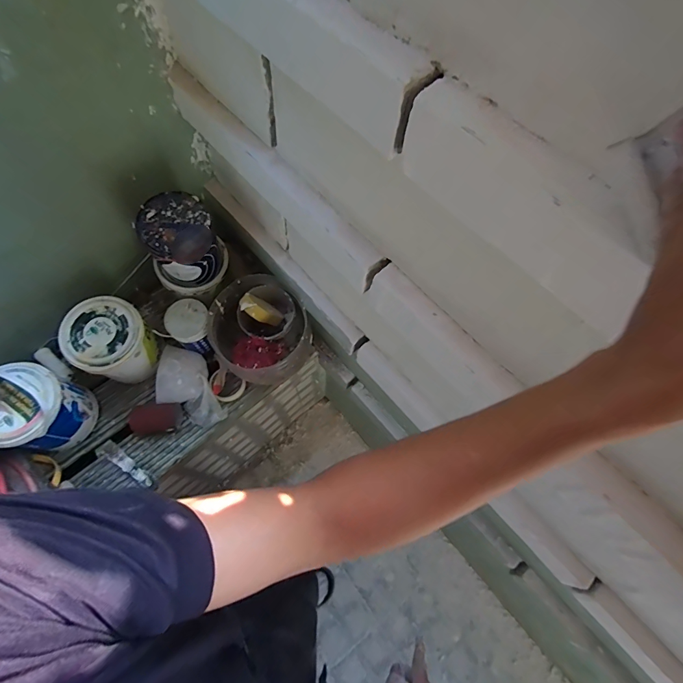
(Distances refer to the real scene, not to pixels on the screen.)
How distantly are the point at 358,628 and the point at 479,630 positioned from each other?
0.394m

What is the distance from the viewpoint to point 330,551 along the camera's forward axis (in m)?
0.294

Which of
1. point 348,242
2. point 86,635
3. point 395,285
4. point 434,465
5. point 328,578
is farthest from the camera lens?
point 328,578

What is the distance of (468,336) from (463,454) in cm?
31.0

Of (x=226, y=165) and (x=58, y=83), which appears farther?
(x=226, y=165)

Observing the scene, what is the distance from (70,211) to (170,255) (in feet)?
0.764

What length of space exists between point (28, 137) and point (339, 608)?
57.91 inches

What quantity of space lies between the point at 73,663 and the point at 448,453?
0.722 feet

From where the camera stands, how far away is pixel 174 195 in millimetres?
785

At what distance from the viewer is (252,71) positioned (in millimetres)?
561

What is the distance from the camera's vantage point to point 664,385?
7.68 inches

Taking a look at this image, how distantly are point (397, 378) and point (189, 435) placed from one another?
1.812ft

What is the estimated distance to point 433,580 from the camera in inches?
51.78

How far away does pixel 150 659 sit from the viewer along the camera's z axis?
0.679 ft

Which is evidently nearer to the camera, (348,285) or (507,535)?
(348,285)

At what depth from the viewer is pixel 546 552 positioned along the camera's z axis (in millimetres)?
711

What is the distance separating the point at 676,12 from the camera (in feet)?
1.015

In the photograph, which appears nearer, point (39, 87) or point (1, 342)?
point (39, 87)

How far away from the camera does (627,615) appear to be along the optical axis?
64.6 cm

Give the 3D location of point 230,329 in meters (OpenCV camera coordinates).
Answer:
(-0.296, -0.032, 1.013)

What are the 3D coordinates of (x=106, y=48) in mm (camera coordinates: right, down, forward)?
(-381, -475, 619)

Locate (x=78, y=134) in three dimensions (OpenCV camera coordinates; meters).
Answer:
(-0.478, -0.377, 0.694)

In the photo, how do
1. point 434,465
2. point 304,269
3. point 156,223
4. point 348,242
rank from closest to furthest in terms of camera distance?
point 434,465, point 348,242, point 156,223, point 304,269
